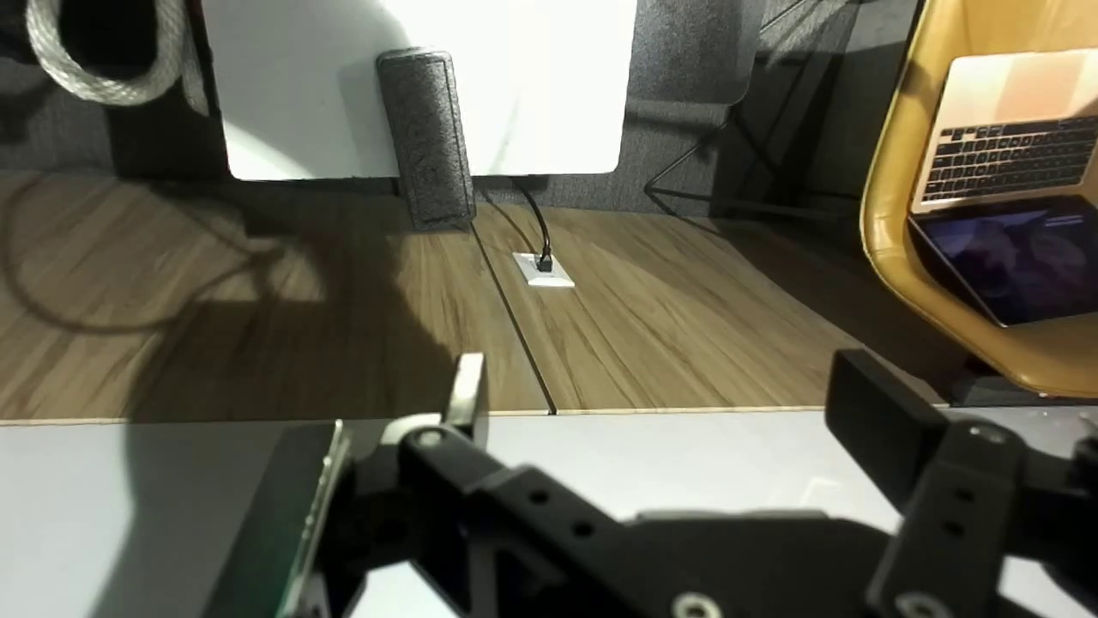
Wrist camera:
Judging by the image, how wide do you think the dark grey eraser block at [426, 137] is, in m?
Maybe 0.051 metres.
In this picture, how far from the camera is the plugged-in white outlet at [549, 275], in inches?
45.1 inches or so.
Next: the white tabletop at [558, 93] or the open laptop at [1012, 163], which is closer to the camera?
Closer: the white tabletop
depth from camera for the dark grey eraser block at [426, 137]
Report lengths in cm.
Maybe 45.5 centimetres.
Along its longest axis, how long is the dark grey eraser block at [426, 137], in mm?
About 129 millimetres, I think.
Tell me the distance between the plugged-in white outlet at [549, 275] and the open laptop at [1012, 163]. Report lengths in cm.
About 68.9 centimetres, straight-line.
